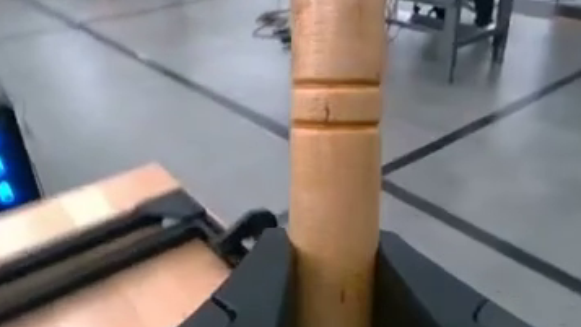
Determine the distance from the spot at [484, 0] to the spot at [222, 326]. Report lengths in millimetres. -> Best guess: 3804 millimetres.
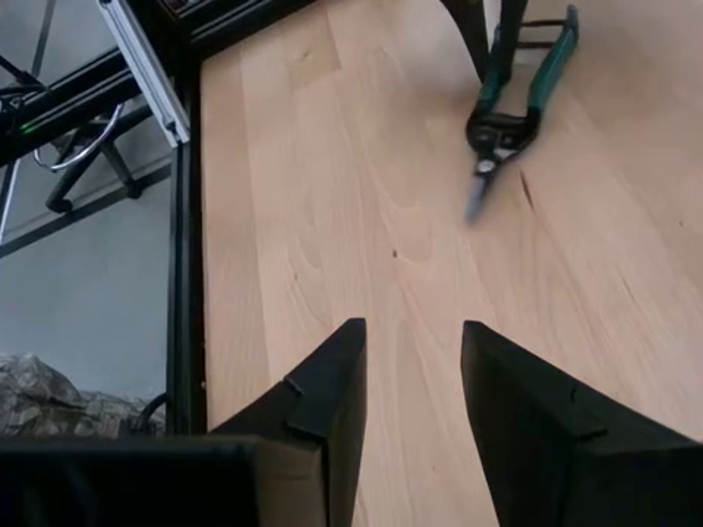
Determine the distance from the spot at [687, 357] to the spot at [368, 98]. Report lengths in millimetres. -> Best guess: 270 millimetres.
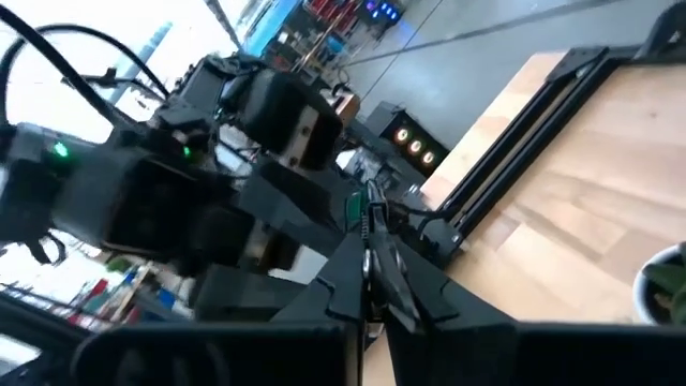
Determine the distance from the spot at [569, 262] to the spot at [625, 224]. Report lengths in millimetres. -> Best guess: 60 millimetres.
